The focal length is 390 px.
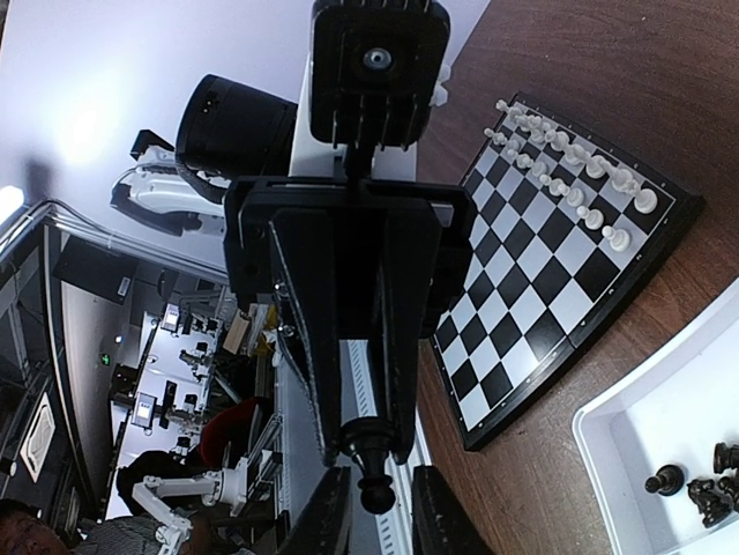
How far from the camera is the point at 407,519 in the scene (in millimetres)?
376

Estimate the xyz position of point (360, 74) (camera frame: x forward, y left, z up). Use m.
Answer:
(0.097, 0.004, 0.054)

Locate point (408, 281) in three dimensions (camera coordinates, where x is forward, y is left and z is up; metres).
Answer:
(0.121, -0.010, -0.002)

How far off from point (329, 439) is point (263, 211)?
80 mm

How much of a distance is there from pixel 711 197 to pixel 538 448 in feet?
0.745

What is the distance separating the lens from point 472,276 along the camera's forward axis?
396 millimetres

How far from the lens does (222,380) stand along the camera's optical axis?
11.117 feet

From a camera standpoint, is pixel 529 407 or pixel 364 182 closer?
pixel 364 182

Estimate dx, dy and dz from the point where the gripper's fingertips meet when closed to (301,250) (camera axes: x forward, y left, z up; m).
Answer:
(0.031, 0.025, 0.062)

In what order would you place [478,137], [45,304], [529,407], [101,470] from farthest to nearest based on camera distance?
[101,470] → [45,304] → [478,137] → [529,407]

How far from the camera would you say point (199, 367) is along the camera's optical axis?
3511 mm

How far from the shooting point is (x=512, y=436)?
301 millimetres

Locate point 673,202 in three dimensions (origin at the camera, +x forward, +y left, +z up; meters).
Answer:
(0.207, -0.200, 0.048)

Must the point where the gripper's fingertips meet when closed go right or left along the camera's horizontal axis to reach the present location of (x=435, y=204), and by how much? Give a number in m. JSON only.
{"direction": "right", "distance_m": 0.023}

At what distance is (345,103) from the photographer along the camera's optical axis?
0.106 m

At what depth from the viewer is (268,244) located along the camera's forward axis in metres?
0.144

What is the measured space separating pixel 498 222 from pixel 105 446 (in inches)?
183.45

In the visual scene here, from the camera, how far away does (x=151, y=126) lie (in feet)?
2.170

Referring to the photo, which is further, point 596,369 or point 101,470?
point 101,470

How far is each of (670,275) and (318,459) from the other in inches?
24.03

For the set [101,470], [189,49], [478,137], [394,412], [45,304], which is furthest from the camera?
[101,470]

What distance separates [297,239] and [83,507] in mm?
5138

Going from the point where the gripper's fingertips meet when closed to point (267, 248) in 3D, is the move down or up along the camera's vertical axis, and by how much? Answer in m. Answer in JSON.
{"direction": "up", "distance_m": 0.065}

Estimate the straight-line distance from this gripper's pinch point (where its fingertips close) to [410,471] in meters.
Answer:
0.356

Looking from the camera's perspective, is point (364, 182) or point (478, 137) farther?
point (478, 137)

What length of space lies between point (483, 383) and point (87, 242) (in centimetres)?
93.4

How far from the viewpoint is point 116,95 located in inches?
23.79
